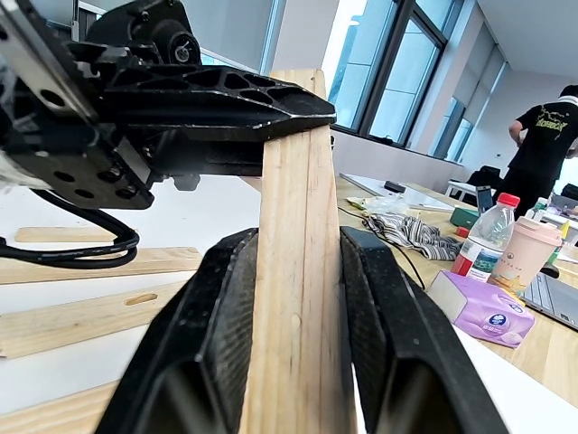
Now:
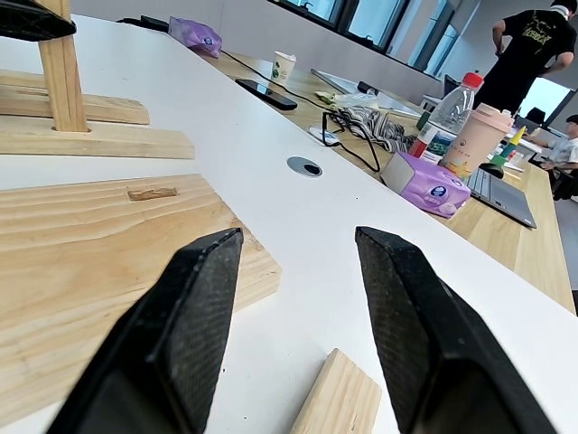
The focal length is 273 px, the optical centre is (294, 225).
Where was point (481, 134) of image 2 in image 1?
[529, 247]
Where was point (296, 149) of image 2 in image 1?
hidden
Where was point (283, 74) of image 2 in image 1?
hidden
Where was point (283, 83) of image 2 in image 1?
hidden
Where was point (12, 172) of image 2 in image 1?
[83, 349]
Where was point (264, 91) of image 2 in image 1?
hidden
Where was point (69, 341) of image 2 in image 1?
out of view
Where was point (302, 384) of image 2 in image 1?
out of view
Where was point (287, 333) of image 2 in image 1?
out of view
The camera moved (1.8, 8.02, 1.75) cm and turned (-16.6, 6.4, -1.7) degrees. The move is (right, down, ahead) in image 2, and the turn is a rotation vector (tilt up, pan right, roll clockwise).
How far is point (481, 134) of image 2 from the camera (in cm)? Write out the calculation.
Same point in image 1: (529, 247)
Lens distortion: small
Corrected for the turn = (529, 247) rotated by (16.6, -6.4, 1.7) degrees = (484, 175)
Disparity in y = 175 − 134 = 41 px
Pixels from centre = 175 − 225 = -50 px
Depth = (focal length × move down − pixels from centre × move ahead) ÷ disparity = (273 × 8.02 − (-50) × 1.75) ÷ 41 = (2189.46 − (-87.5)) ÷ 41 = 2276.96 ÷ 41 = 55.5 cm
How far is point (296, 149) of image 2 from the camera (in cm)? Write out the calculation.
Same point in image 1: hidden, so can't triangulate
Estimated depth ≈ 48.0 cm
